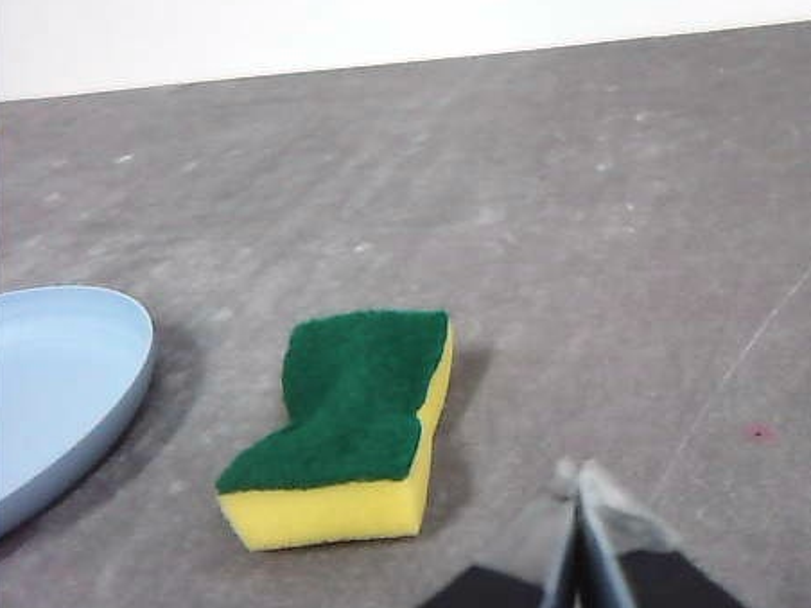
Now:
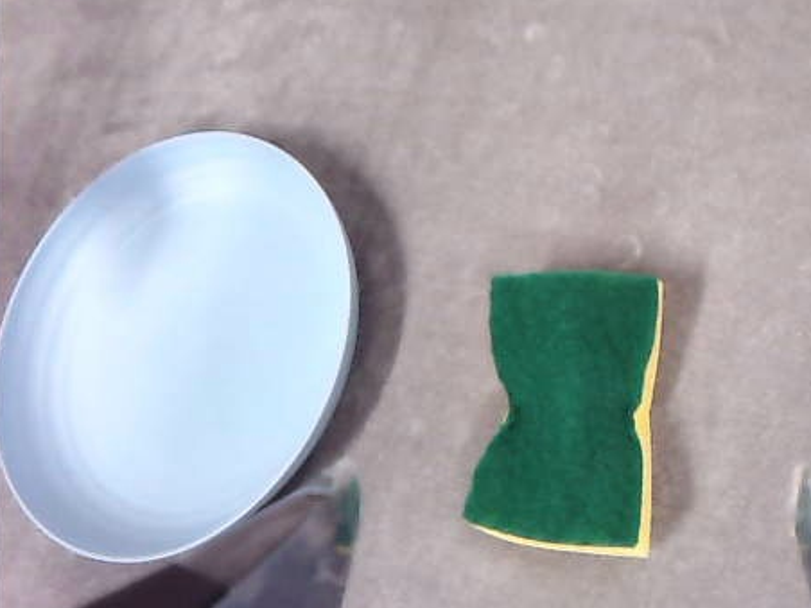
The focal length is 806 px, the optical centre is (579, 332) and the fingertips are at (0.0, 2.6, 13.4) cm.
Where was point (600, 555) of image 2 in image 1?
[367, 535]
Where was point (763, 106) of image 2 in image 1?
[540, 267]
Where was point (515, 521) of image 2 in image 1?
[278, 470]
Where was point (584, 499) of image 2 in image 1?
[356, 440]
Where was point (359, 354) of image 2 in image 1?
[133, 438]
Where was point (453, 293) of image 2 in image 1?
[248, 389]
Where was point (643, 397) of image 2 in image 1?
[427, 397]
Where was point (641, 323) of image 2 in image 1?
[430, 339]
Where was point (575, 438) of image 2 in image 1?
[355, 403]
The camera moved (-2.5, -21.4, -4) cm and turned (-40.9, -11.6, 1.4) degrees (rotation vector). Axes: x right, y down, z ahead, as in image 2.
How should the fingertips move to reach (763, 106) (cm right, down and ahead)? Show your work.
Match in image 1: (540, 267)
Lens distortion: small
Without the rotation = (540, 267) rotated by (40.9, 11.6, -1.4) degrees = (720, -499)
Shift in y = -499 - 106 = -605 px
Pixels from centre = -499 - 332 = -831 px
Depth = (focal length × move down - pixels from centre × move ahead) / shift = (806 × (-21.4) - (-831) × (-4)) / (-605) = (-17248.4 - 3324) / (-605) = -20572.4 / (-605) = 34.0 cm
Right of the camera = (x - centre x) × depth / focal length = (763 - 579) × 34.0 / 806 = 7.8 cm
Down from the camera = (y - centre y) × depth / focal length = (106 - 332) × 34.0 / 806 = -9.5 cm
From the fingertips = (right, down, depth) - fingertips = (7.8, -9.5, 34.0) - (0.0, 2.6, 13.4) = (7.8, -12.1, 20.6) cm
Would closing now pinch that exact spot? no
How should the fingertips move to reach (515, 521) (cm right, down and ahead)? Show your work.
Match in image 1: (278, 470)
Lens distortion: small
Without the rotation = (278, 470) rotated by (40.9, 11.6, -1.4) degrees = (426, -141)
Shift in y = -141 - 521 = -662 px
Pixels from centre = -141 - 332 = -473 px
Depth = (focal length × move down - pixels from centre × move ahead) / shift = (806 × (-21.4) - (-473) × (-4)) / (-662) = (-17248.4 - 1892) / (-662) = -19140.4 / (-662) = 28.9 cm
Right of the camera = (x - centre x) × depth / focal length = (515 - 579) × 28.9 / 806 = -2.3 cm
Down from the camera = (y - centre y) × depth / focal length = (521 - 332) × 28.9 / 806 = 6.8 cm
From the fingertips = (right, down, depth) - fingertips = (-2.3, 6.8, 28.9) - (0.0, 2.6, 13.4) = (-2.3, 4.2, 15.5) cm
Would closing now pinch that exact spot? no
